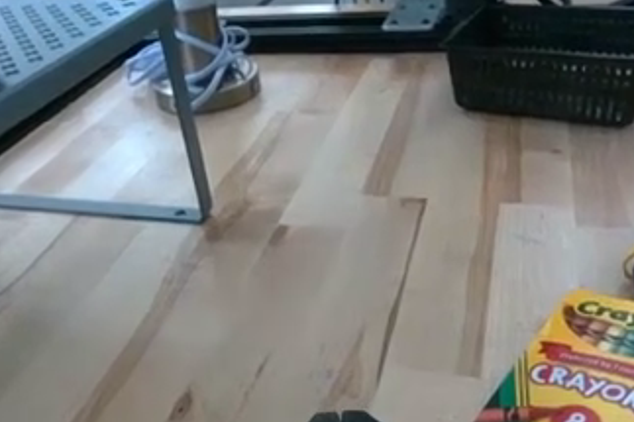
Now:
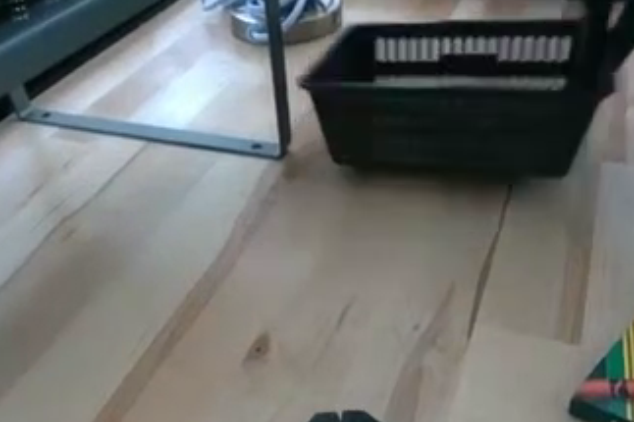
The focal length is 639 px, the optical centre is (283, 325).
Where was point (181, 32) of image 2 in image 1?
[109, 107]
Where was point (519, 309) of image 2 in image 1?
[424, 348]
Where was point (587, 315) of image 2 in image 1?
[486, 348]
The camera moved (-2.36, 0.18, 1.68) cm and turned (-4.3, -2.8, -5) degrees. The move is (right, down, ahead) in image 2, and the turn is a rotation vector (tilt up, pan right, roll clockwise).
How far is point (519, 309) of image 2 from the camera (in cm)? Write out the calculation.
Match in image 1: (424, 348)
Lens distortion: small
With the camera's turn undone = (424, 348) rotated by (4.3, 2.8, 5) degrees = (457, 314)
Disparity in x = 457 - 519 = -62 px
Pixels from centre = 457 - 283 = 174 px
Depth = (focal length · move right - pixels from centre · move ahead) / disparity = (639 · (-2.36) - 174 · 1.68) / (-62) = (-1508.04 - 292.32) / (-62) = -1800.36 / (-62) = 29.0 cm
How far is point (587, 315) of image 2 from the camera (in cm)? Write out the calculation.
Match in image 1: (486, 348)
Lens distortion: small
With the camera's turn undone = (486, 348) rotated by (4.3, 2.8, 5) degrees = (520, 319)
Disparity in x = 520 - 587 = -67 px
Pixels from centre = 520 - 283 = 237 px
Depth = (focal length · move right - pixels from centre · move ahead) / disparity = (639 · (-2.36) - 237 · 1.68) / (-67) = (-1508.04 - 398.16) / (-67) = -1906.2 / (-67) = 28.5 cm
